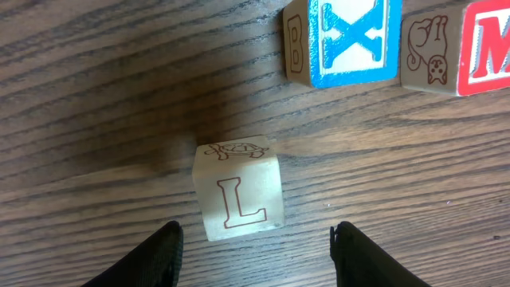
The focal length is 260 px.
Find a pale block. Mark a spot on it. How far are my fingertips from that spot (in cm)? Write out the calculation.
Where the fingertips would meet: at (253, 235), depth ≈ 9.5 cm
Pale block: at (238, 195), depth ≈ 9.1 cm
Forward = object depth − fingertip depth = 9.1 − 9.5 = -0.4 cm
Right of the fingertips ≈ -0.5 cm
Down from the fingertips ≈ -1.6 cm
Total distance = √(forward² + right² + down²) = √((-0.4)² + (-0.5)² + (-1.6)²) = 1.7 cm
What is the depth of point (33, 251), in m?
0.121
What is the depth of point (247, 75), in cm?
10.8
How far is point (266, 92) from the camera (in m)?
0.111
